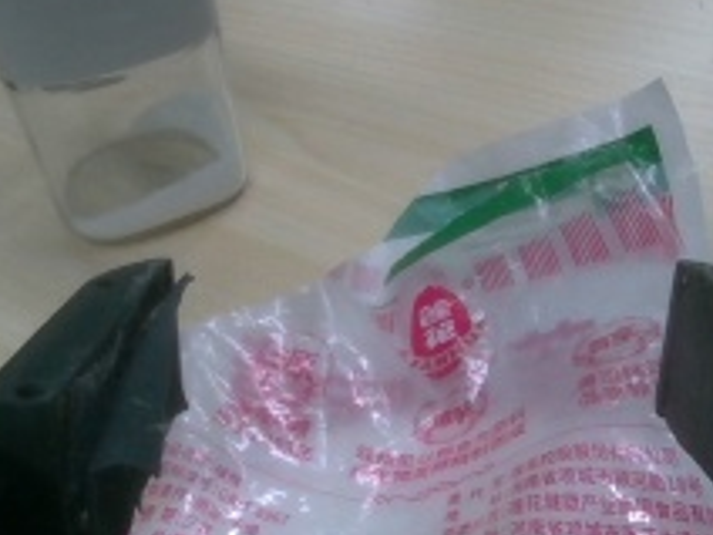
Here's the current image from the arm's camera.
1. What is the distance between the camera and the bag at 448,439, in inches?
6.9
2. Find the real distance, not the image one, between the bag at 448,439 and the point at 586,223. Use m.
0.067
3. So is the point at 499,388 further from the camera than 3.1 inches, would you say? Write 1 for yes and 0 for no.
1
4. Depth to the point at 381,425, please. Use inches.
7.3
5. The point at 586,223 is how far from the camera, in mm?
193
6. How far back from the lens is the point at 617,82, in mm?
331
